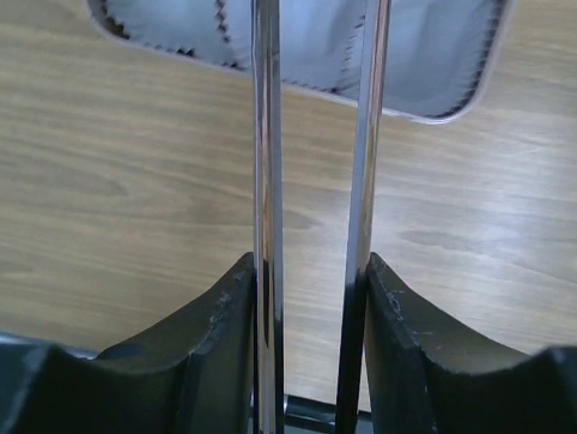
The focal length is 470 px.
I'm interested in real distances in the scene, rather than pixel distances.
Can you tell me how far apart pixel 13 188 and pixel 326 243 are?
204mm

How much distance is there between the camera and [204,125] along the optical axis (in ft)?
0.915

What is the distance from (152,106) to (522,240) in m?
0.236

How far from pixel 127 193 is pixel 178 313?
0.719ft

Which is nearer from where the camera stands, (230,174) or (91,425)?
(91,425)

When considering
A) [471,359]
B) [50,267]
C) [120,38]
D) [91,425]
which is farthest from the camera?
[50,267]

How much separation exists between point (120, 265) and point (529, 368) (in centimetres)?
30.9

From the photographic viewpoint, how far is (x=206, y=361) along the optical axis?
75mm

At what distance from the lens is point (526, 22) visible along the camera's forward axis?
0.237m

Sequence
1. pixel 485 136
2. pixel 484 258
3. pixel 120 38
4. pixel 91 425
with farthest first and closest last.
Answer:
pixel 484 258 > pixel 485 136 > pixel 120 38 > pixel 91 425

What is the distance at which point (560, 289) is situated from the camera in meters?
0.282

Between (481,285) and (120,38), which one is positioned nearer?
(120,38)

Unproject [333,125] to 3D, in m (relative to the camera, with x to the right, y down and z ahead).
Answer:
(0.026, -0.053, 0.269)

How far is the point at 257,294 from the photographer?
0.124 metres

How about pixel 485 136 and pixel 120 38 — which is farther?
pixel 485 136

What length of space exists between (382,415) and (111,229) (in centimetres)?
25.0

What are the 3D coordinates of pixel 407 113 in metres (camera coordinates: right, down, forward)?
(0.057, -0.050, 0.221)

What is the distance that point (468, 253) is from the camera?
282 mm

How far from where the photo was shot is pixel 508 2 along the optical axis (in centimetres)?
19.3

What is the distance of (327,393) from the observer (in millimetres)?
329

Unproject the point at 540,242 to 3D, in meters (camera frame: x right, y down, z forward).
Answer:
(0.153, 0.016, 0.274)

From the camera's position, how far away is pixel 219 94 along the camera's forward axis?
0.891 ft

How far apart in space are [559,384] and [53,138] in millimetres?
314
